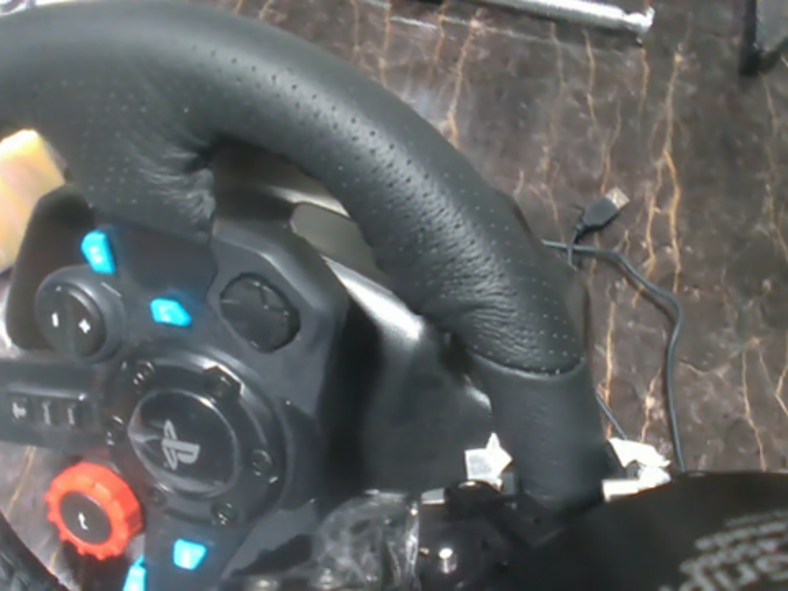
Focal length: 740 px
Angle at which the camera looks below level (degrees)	66 degrees
